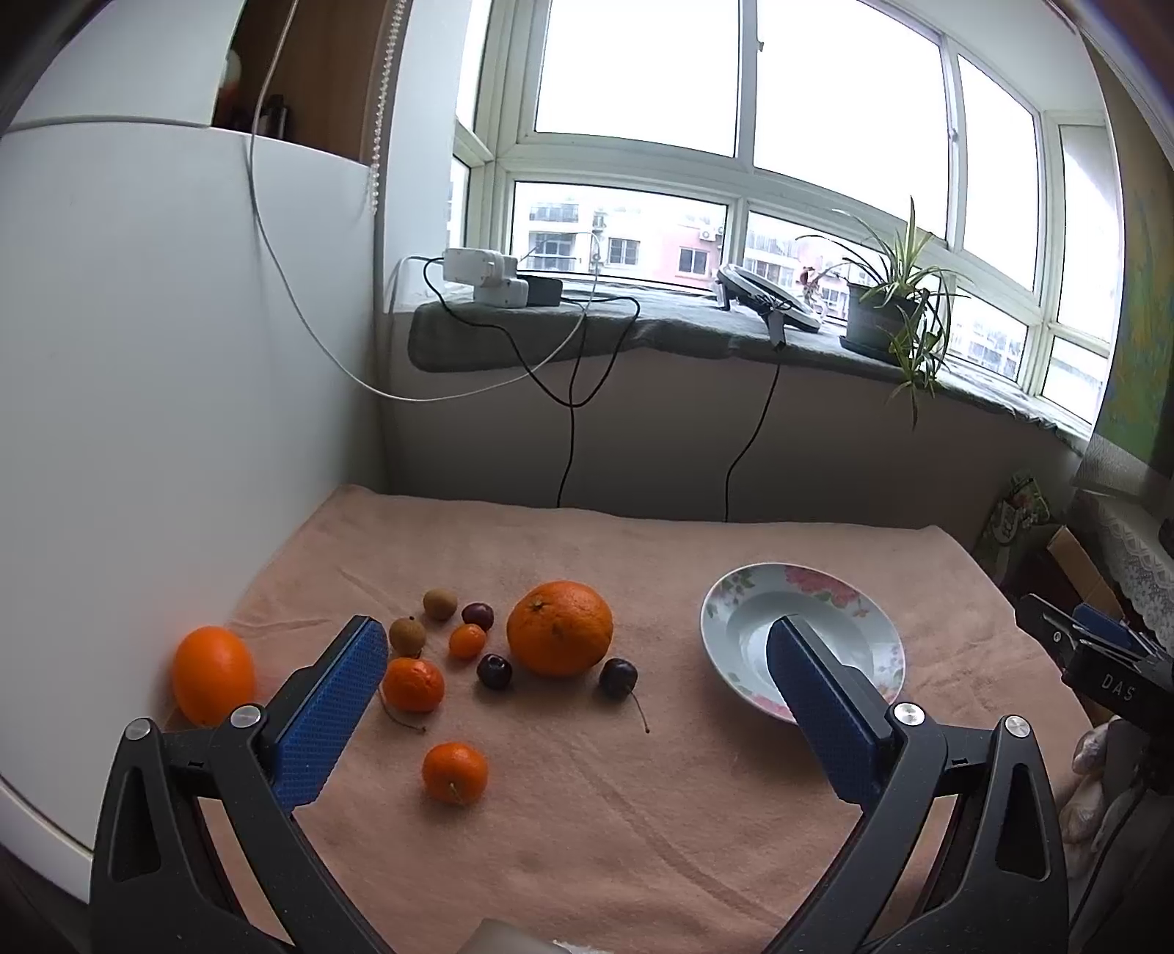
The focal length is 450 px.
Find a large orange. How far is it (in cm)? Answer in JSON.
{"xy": [560, 627], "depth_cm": 28.0}
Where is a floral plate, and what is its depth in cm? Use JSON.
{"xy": [743, 604], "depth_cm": 35.0}
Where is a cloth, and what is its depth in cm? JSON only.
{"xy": [690, 836], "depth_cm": 19.1}
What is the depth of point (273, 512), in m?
0.352
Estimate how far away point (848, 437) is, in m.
0.591
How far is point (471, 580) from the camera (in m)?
0.379
